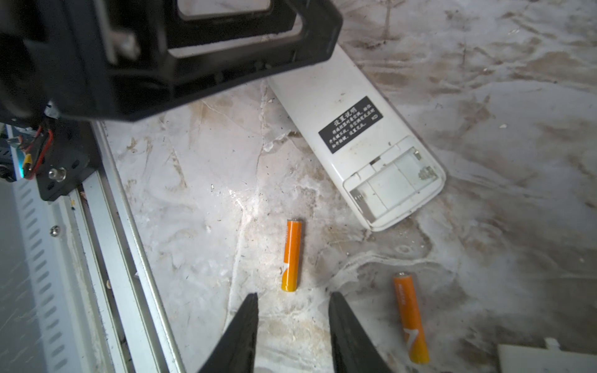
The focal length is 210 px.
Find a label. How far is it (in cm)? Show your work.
Location: (363, 114)
Opposite edges: (325, 142), (374, 106)
Size in the image = √((374 − 325)² + (142 − 106)²) = 61 px
Actual size ≈ 3.6 cm
Depth = focal length × actual size / size in the image = 210 × 3.6 / 61 = 12.4 cm
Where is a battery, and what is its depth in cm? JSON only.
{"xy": [293, 226], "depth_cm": 14.1}
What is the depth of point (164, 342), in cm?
16.3
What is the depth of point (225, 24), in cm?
11.0
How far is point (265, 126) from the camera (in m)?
0.167
